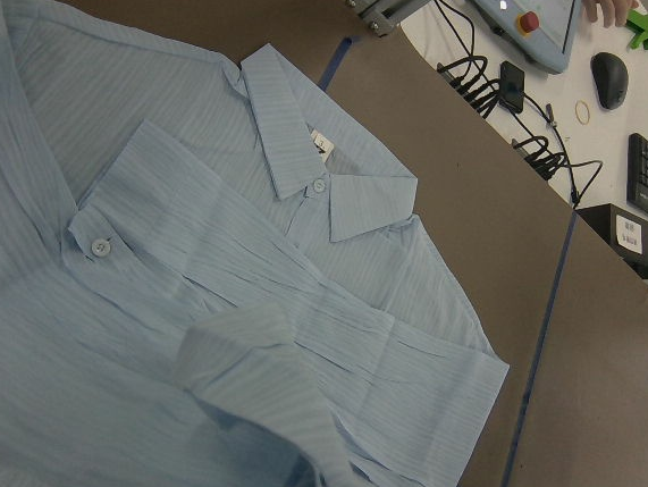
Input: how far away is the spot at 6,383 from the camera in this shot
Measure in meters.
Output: roughly 0.324 m
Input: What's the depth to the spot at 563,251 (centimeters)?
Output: roughly 70.0 cm
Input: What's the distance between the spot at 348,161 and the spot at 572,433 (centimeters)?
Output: roughly 45.5 cm
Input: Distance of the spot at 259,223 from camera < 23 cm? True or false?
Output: false
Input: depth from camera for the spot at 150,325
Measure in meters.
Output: roughly 0.386 m
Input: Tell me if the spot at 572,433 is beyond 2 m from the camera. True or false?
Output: false
